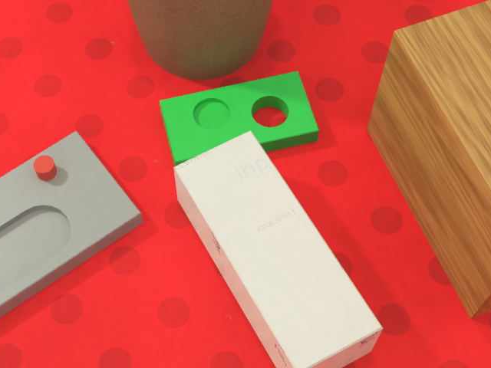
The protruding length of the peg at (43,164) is 0.008 m.
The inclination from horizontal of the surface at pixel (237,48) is 83°.
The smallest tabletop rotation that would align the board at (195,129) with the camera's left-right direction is 15°.
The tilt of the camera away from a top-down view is 28°.
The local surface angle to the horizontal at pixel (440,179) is 90°.
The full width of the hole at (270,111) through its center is 0.020 m.
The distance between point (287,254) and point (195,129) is 0.099 m.
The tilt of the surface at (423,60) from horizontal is 0°.
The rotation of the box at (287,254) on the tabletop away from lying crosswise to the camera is 60°.
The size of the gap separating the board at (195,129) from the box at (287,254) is 0.006 m.
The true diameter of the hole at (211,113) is 0.020 m.
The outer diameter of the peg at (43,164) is 0.011 m.
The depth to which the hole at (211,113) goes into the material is 0.003 m.
